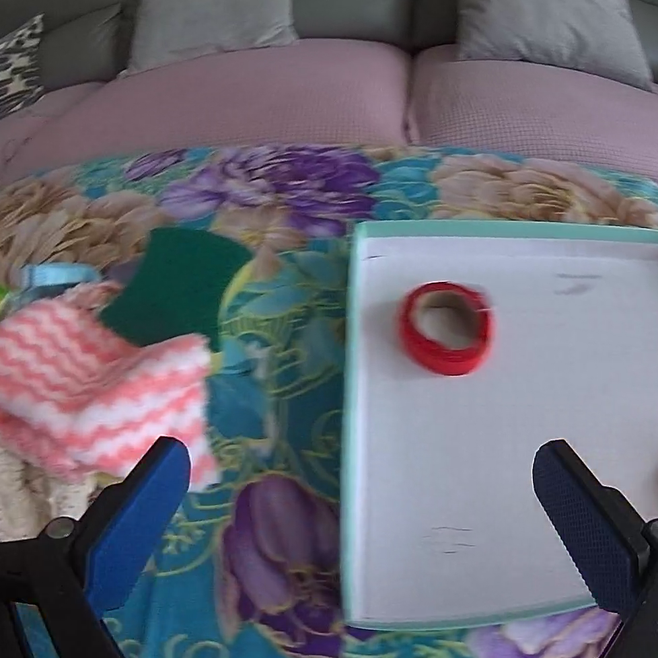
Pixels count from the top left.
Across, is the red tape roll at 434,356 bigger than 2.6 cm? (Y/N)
Y

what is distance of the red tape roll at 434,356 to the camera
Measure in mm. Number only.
218

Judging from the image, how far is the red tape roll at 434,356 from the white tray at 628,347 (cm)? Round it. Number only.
13

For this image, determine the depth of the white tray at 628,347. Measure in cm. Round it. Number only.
23

